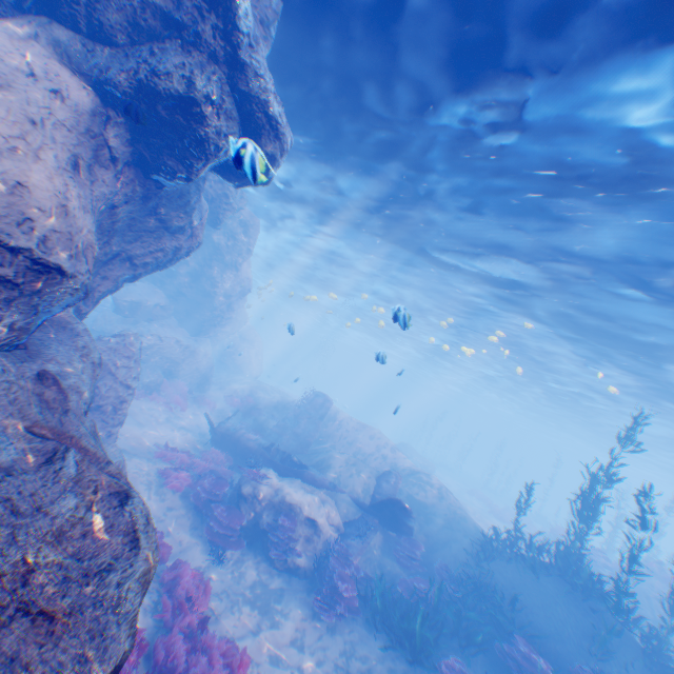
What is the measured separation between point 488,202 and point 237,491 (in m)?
13.6

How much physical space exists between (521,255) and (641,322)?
19.9 ft

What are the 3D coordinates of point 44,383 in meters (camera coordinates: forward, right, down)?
(5.23, -4.53, 0.73)

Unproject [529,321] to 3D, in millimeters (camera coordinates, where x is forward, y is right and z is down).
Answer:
(19141, 10916, -867)

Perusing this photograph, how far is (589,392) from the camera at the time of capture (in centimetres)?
2684

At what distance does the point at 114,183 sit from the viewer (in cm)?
715

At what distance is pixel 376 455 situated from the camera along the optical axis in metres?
19.8

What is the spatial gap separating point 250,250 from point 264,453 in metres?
13.5

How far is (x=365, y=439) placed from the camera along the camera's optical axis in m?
20.8

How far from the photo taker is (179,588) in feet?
26.8

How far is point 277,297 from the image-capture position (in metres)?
54.1

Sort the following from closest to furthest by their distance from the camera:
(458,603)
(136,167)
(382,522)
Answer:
(136,167) → (458,603) → (382,522)

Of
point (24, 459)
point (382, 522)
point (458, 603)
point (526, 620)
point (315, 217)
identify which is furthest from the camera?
point (315, 217)

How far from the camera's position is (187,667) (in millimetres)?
6289

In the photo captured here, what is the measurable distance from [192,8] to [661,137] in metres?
9.69

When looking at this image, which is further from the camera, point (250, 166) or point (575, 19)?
point (575, 19)

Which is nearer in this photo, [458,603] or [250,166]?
[250,166]

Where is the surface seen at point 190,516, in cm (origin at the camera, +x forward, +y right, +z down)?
(1173, -512, 625)

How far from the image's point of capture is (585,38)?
616 cm

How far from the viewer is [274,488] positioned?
12688 mm

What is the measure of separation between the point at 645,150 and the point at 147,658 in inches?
576

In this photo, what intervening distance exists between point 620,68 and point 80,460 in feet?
36.0

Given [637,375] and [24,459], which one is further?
[637,375]
